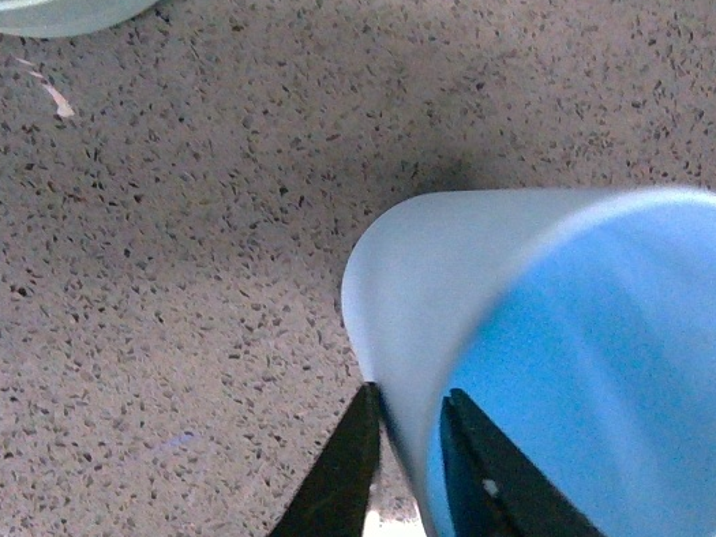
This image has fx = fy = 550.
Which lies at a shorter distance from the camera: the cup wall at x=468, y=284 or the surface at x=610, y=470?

the cup wall at x=468, y=284

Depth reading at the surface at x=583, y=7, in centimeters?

18.1 cm

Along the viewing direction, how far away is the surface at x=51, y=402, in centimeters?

15.3 cm

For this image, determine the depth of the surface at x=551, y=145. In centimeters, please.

17.9 cm

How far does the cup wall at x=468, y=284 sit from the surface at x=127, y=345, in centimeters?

11.2 cm

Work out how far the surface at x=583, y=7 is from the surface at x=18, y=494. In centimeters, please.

22.9 cm

